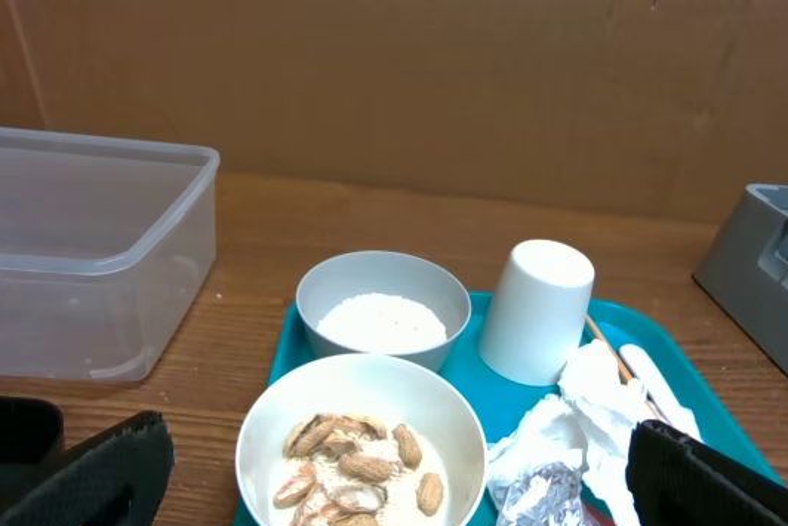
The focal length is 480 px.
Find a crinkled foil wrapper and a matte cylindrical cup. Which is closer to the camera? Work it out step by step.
Crinkled foil wrapper: pixel (542, 505), depth ≈ 23.2 cm
Matte cylindrical cup: pixel (529, 341), depth ≈ 32.4 cm
Depths: 23.2 < 32.4
Closer to the camera: crinkled foil wrapper
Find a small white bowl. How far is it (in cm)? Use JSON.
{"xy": [368, 384], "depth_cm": 28.3}
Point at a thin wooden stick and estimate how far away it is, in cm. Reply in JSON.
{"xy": [599, 335], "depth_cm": 36.9}
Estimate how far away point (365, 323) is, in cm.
35.8
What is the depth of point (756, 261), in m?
0.426
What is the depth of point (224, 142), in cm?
59.1
